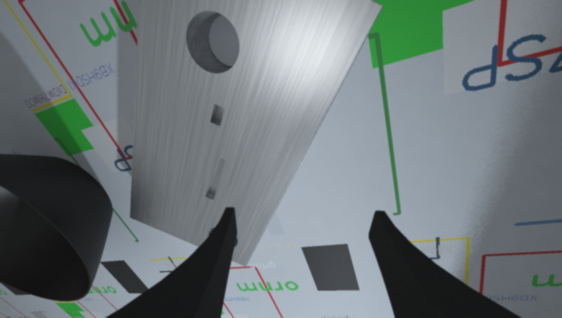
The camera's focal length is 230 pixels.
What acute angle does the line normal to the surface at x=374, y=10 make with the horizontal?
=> 90 deg
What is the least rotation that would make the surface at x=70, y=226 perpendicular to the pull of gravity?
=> 66 deg
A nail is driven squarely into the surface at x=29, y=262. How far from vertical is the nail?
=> 62 deg
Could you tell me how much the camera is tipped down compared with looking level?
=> 59 deg
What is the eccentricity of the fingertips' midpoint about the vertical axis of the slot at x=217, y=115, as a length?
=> 6 cm
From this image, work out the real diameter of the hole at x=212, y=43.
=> 3 cm
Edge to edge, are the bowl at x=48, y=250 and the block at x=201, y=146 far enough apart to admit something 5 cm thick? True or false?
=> False
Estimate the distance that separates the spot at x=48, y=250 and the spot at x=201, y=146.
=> 24 cm
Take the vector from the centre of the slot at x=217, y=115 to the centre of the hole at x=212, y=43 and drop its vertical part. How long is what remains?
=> 4 cm
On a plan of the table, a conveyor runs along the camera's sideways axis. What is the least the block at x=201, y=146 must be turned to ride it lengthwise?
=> 69 deg
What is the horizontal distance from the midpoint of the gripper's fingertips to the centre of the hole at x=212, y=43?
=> 9 cm
